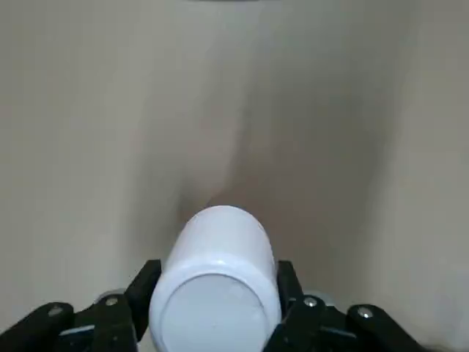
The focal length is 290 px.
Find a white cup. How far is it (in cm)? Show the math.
Pixel: (215, 303)
Opposite edges: (160, 279), (275, 279)
Apparent size = 275 - 160 = 115 px
Actual size ≈ 5.0 cm
Depth = focal length * actual size / apparent size = 290 * 5.0 / 115 = 12.6 cm
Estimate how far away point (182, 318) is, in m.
0.119
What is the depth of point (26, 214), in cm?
25.3
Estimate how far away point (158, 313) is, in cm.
11.9
